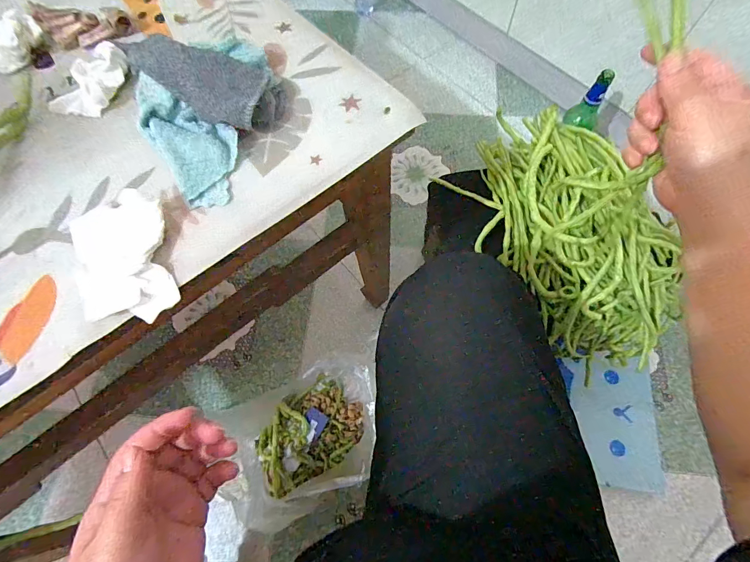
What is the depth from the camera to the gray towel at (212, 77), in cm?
33.5
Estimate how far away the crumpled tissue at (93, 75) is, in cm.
35.7
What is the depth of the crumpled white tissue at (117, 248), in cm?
28.5
